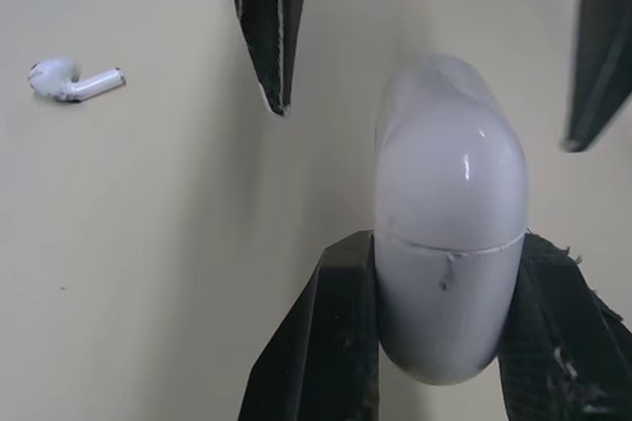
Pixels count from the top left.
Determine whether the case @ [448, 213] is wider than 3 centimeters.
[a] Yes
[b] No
b
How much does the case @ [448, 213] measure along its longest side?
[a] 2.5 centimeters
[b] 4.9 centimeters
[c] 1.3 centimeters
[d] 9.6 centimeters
b
